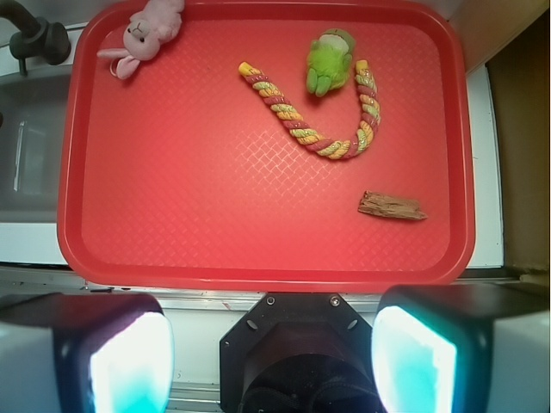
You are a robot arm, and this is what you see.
Prompt: Judging from the image, how far is the red tray at pixel (188, 215) from the green plush at pixel (330, 62)?
A: 0.099m
B: 0.205m
C: 0.142m
D: 0.295m
Response: B: 0.205m

Prompt: how far away is the spot at pixel (178, 294) from the camera in this shot
A: 0.139m
B: 0.197m
C: 0.279m
Response: C: 0.279m

Prompt: What depth would a depth sensor at the camera report for the green plush at pixel (330, 62)?
A: 0.386m
B: 0.269m
Response: B: 0.269m

Prompt: Pick the farther one: the spot at pixel (547, 247) or the pink plush rabbit at pixel (141, 33).
A: the spot at pixel (547, 247)
B: the pink plush rabbit at pixel (141, 33)
Response: B: the pink plush rabbit at pixel (141, 33)

Prompt: Need depth of the wood chip at pixel (391, 206) from the camera.
A: 1.281m
B: 0.592m
C: 2.774m
D: 0.273m
Response: D: 0.273m

Prompt: Depth of the spot at pixel (447, 200) from the viewer?
A: 1.261m
B: 0.284m
C: 0.598m
D: 0.135m
Response: B: 0.284m

Prompt: How far into the scene is the red tray at pixel (188, 215), counting from the camera?
A: 0.594m
B: 0.288m
C: 2.525m
D: 1.225m
Response: B: 0.288m

